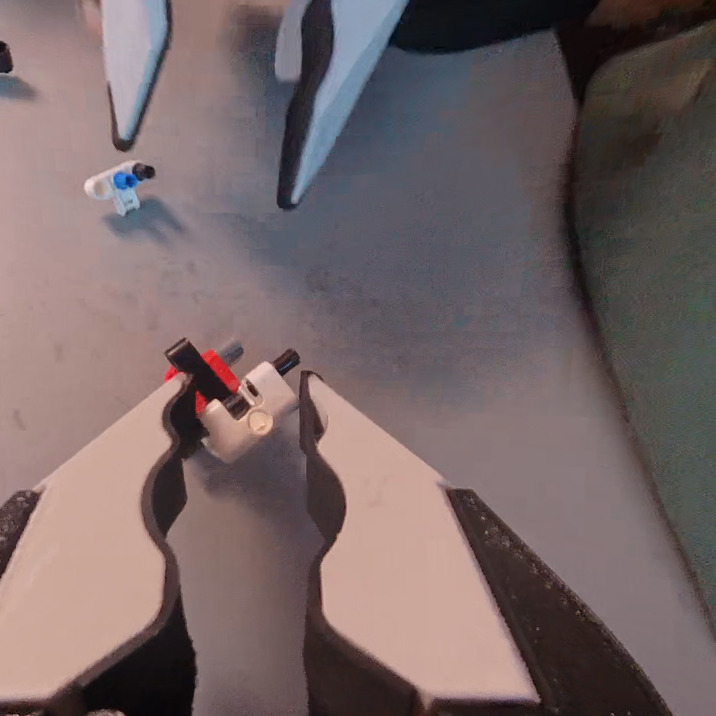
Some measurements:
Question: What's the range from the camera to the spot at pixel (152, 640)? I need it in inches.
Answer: Somewhere near 2.4 in.

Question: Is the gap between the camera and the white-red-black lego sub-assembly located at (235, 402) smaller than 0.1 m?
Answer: no

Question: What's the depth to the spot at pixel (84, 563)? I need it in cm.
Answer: About 7.0 cm from the camera.

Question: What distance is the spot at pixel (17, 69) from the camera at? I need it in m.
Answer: 0.215 m from the camera.

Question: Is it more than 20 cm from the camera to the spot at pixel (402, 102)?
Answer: yes

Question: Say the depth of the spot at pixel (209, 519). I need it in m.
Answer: Roughly 0.163 m from the viewpoint.

